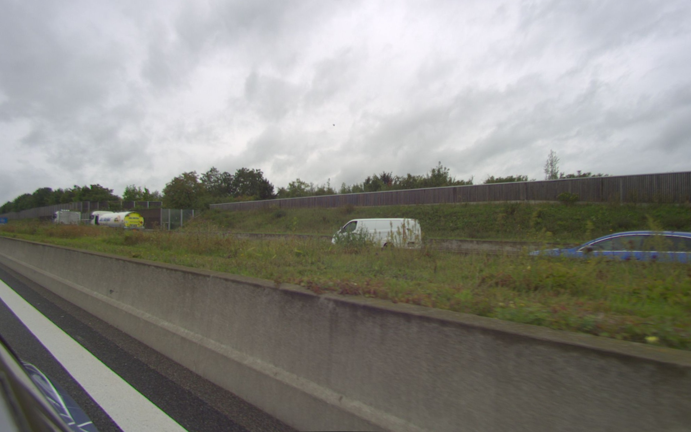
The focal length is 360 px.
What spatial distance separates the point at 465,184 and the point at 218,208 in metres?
42.8

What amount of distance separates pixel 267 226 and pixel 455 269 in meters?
40.3

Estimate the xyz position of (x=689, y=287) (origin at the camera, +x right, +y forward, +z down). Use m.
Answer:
(3.09, 3.18, 0.63)

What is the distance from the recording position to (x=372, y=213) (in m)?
35.6

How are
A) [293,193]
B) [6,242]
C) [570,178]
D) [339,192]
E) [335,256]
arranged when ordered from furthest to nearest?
[293,193] → [339,192] → [570,178] → [6,242] → [335,256]

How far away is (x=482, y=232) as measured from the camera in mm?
25347

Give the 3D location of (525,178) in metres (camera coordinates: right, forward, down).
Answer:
(15.38, 29.75, -2.97)

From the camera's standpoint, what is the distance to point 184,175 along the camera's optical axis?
6985 cm

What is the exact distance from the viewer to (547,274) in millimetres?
4030

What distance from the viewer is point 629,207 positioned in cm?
2335

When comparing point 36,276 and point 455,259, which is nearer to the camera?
point 455,259

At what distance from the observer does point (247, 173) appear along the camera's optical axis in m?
78.5

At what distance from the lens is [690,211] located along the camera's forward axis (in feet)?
69.8

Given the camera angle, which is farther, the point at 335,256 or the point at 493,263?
the point at 335,256

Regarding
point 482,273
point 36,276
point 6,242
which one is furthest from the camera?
point 6,242

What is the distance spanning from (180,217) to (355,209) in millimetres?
35415

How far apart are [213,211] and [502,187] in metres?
45.6

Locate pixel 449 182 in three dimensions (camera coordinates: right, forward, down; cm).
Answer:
(1078, 3528, -307)

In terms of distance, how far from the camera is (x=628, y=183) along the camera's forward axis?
79.8ft

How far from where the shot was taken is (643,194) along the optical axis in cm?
2373

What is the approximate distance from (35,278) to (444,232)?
49.9 feet

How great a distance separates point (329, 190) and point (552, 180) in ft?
81.4

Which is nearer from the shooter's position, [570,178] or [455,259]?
[455,259]
